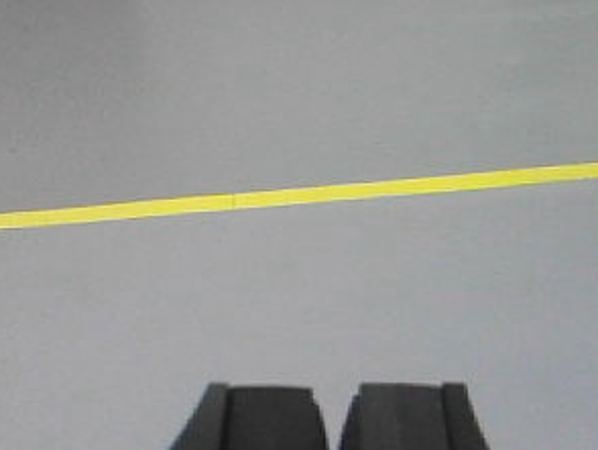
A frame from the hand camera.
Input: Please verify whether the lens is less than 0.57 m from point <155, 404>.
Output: no
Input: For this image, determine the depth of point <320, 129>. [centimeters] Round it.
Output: It's about 204 cm away.
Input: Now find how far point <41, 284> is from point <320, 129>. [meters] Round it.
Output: It's about 0.66 m.
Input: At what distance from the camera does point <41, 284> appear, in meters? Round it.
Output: 1.67 m or so.
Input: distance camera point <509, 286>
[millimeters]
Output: Looks like 1568 mm.
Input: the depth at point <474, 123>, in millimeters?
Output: Its depth is about 2018 mm.
